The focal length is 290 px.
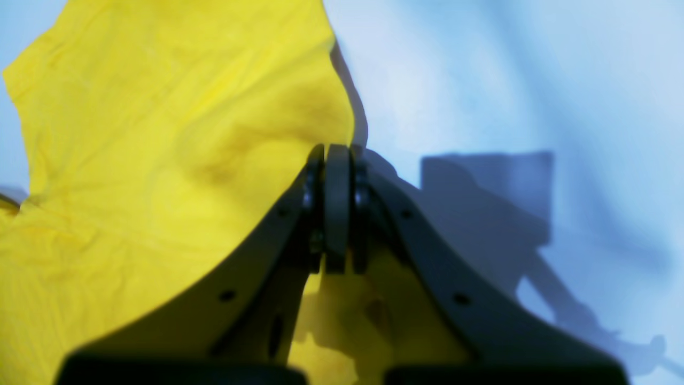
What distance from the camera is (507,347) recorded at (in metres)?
0.05

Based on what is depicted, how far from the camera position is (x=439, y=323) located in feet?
0.18

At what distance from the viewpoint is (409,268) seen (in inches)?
2.65

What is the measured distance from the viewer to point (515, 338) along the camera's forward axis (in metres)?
0.05

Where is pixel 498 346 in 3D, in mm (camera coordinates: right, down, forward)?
(25, 25, 47)

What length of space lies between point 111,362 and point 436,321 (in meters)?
0.05

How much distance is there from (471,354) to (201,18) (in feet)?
0.59

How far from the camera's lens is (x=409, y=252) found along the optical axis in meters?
0.07

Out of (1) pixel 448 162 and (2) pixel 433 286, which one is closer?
(2) pixel 433 286

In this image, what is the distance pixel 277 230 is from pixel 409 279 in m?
0.04

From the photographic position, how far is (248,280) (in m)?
0.06

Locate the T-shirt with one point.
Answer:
(161,106)

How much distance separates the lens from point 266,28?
0.461 feet

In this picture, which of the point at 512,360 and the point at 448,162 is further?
the point at 448,162

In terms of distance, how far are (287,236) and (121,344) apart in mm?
38

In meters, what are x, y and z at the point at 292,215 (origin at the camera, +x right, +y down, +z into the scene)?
(-0.014, 0.006, 0.082)

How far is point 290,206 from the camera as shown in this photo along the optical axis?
0.09 metres
